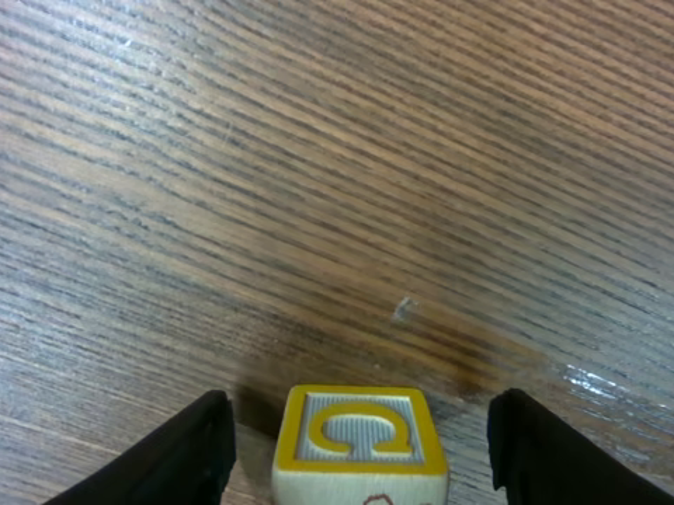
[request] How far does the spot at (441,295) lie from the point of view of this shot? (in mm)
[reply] About 98 mm from the camera.
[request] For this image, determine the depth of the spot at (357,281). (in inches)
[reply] Roughly 3.9 in.
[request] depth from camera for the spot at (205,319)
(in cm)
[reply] 10.0 cm or so.
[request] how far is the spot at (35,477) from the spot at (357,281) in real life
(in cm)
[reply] They're about 8.7 cm apart.
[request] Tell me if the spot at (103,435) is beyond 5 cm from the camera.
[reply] Yes.
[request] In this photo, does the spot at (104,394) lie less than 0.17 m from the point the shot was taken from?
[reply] Yes.
